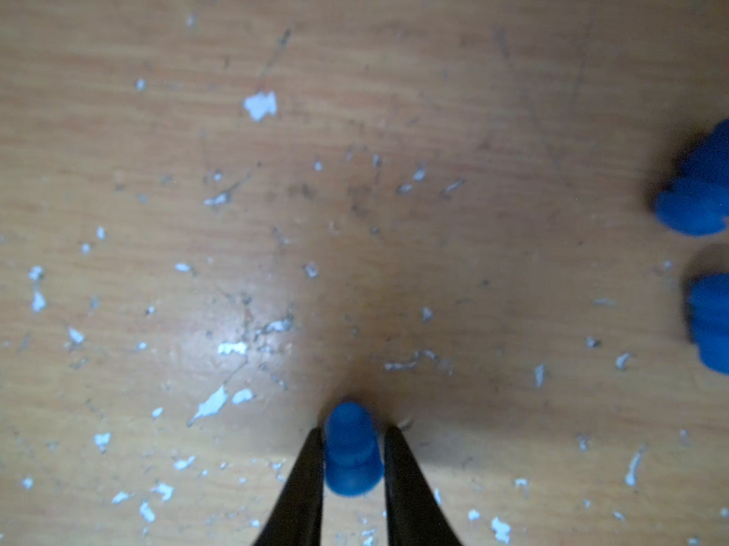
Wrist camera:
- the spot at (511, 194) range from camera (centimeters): 8
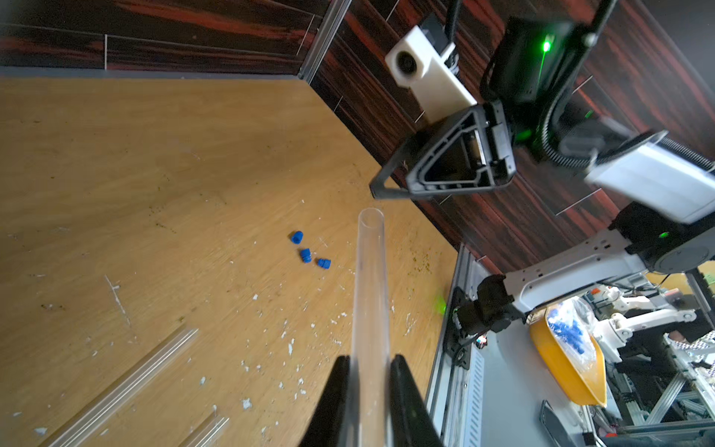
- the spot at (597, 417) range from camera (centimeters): 76
